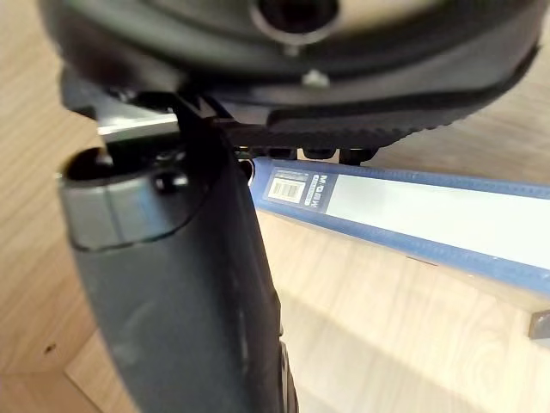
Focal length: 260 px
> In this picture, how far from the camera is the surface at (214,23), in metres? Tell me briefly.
The z-distance from the camera to the surface at (214,23) is 0.037 m.
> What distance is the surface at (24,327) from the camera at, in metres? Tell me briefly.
The camera is separated from the surface at (24,327) by 0.267 m.
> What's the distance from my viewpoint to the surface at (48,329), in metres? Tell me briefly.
The distance between the lens and the surface at (48,329) is 0.292 m.
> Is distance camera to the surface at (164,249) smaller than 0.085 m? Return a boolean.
true
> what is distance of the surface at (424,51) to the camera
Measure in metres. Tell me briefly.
The surface at (424,51) has a depth from the camera of 0.041 m.
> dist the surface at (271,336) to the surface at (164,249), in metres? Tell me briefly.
Going straight from the surface at (271,336) to the surface at (164,249) covers 0.045 m.
